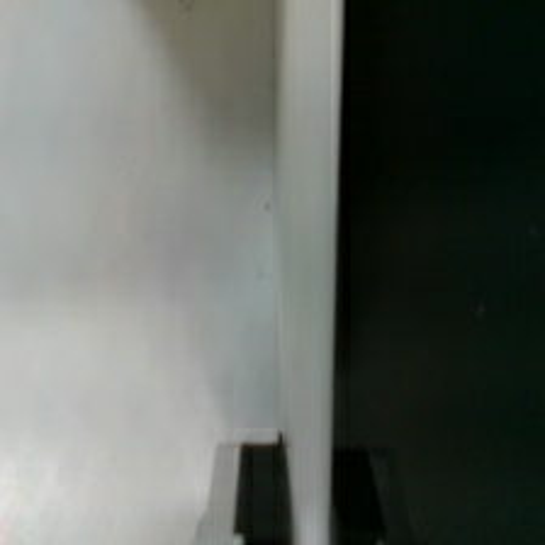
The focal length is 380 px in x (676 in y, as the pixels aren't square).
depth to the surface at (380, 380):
11.8 cm
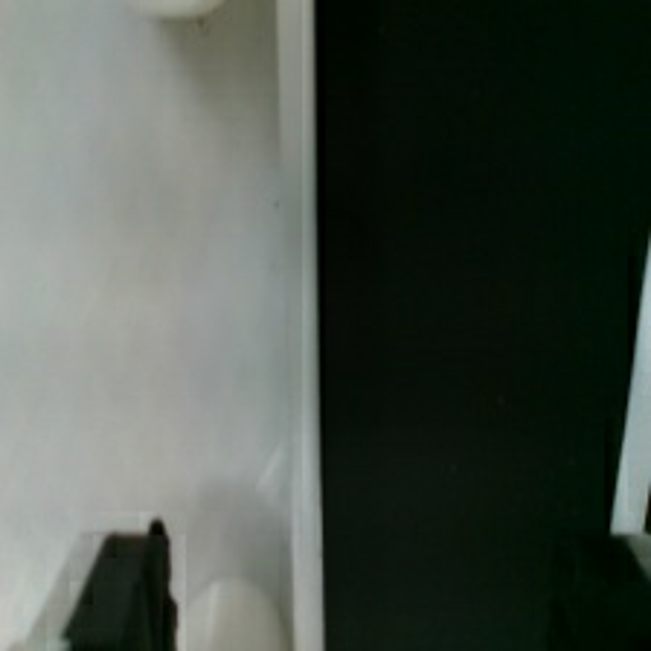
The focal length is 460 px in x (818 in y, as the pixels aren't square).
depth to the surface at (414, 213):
10.5 cm
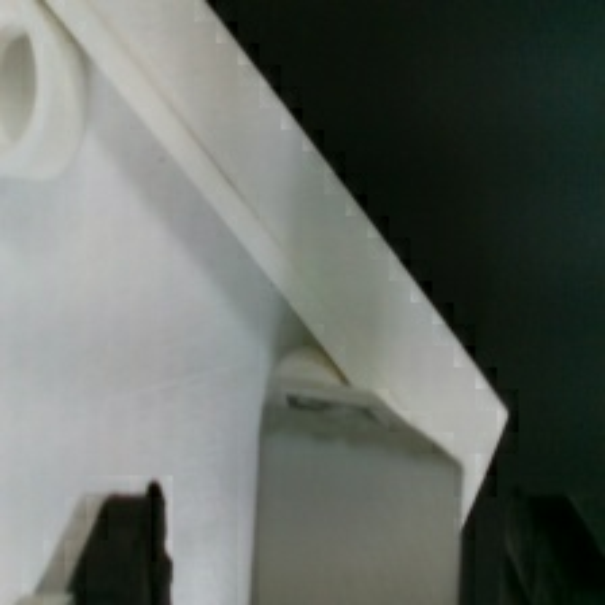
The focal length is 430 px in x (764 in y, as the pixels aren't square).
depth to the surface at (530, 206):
16.8 cm
